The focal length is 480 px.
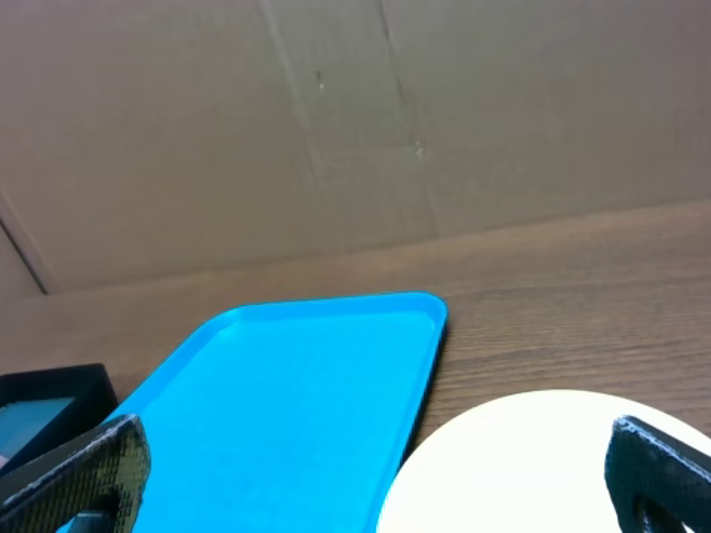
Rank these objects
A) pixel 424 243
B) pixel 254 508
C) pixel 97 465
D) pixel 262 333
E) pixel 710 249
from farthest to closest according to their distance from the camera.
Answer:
1. pixel 424 243
2. pixel 262 333
3. pixel 710 249
4. pixel 254 508
5. pixel 97 465

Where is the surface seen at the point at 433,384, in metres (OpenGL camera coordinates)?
(0.063, -0.094, -0.383)

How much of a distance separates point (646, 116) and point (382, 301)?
34.3cm

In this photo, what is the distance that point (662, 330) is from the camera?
35.7cm

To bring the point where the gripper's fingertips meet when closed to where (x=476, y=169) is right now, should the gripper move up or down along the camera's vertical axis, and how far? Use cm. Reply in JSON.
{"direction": "up", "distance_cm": 15.3}

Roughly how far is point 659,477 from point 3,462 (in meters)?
0.531

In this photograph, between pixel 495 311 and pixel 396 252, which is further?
pixel 396 252

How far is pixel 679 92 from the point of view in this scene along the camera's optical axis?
0.476m

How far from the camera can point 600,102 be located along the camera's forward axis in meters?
0.504

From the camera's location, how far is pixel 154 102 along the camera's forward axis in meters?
0.693

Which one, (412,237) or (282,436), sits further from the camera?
(412,237)

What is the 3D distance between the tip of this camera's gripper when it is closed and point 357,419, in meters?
0.287

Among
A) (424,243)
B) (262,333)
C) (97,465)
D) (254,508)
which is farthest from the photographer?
(424,243)

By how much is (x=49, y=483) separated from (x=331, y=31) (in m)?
0.584

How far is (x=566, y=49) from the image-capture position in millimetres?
492

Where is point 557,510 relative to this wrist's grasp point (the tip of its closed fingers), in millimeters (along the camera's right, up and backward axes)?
(106, -97, -159)

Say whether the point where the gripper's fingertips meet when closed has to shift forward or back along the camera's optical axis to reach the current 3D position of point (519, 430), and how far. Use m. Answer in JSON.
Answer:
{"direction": "forward", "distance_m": 0.200}

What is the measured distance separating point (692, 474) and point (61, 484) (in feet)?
0.304

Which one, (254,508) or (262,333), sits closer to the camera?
(254,508)

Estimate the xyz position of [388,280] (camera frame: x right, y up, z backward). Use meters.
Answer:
(0.040, -0.017, -0.571)

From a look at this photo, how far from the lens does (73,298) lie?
0.888m

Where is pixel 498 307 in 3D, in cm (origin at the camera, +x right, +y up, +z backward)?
(13.7, -3.9, -45.3)

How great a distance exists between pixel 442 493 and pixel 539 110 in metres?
0.427

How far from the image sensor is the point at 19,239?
3.067 ft

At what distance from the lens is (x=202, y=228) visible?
0.772 metres

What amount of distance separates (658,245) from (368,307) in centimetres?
29.8

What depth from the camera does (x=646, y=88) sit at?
0.484 metres
